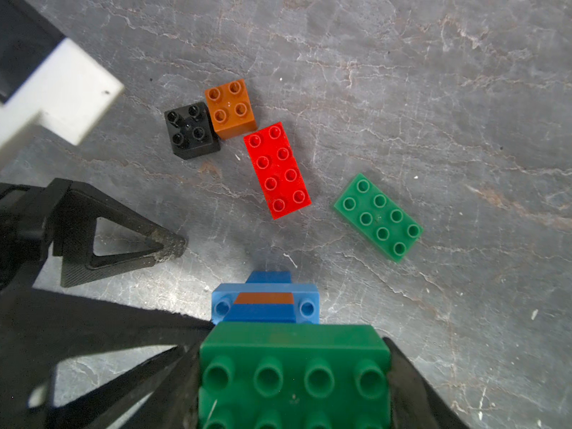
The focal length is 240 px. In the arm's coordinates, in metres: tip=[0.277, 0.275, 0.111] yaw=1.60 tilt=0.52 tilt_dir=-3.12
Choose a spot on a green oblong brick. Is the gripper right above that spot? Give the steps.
Green oblong brick: pixel (291, 340)
Going straight down, the gripper lands at: (294, 350)
Offset right in the image ≈ -0.001 m
Offset up in the image ≈ 0.009 m
Image right, in the arm's axes = (cos(yaw), sin(yaw)) = (cos(1.60), sin(1.60)) = (-0.029, 1.000)
Image up, in the arm's axes = (-sin(yaw), cos(yaw)) = (-1.000, -0.029)
Move = offset right × image right + offset up × image up = -0.001 × (-0.029, 1.000) + 0.009 × (-1.000, -0.029) = (-0.009, -0.001) m
Target = tip + move = (0.277, 0.275) + (-0.009, -0.001) = (0.268, 0.274) m
Distance to move = √((-0.009)² + (-0.001)²) = 0.009 m
Lined up (within 0.02 m)? 0.009 < 0.02, so yes
